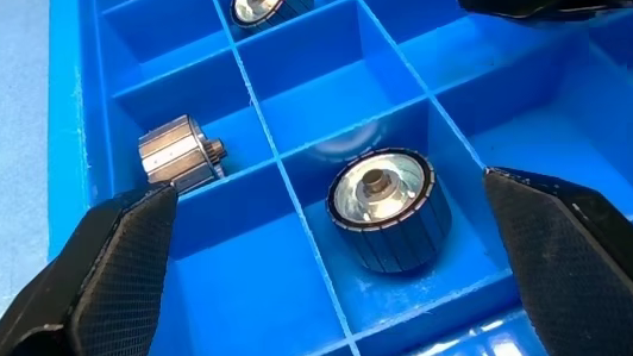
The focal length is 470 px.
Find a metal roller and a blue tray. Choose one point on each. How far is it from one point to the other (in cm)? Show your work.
Metal roller: pixel (386, 203), depth ~ 14.0 cm
Blue tray: pixel (273, 313), depth ~ 15.6 cm
Offset across the image ~ 5.2 cm
Depth offset = 15.6 - 14.0 = 1.6 cm
Total distance = sqrt(offset across the image**2 + depth offset**2) = sqrt(5.2**2 + 1.6**2) = 5.4 cm
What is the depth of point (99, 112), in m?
0.169
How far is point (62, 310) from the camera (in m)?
0.060
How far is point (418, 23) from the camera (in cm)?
20.3
